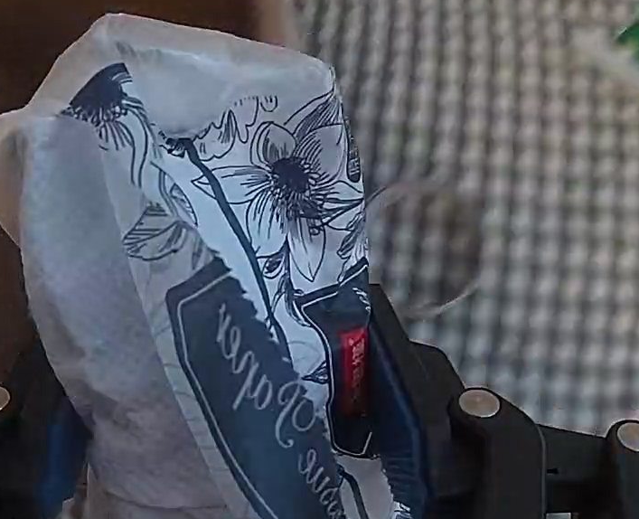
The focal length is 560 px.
How far does pixel x=542, y=236 lie from the point of view of this shot? I need it in centimetres. Number only.
31.2
How far is the grey checked cloth at x=552, y=312 from me, looking through this camera? I need it in centimetres. Number only.
30.4
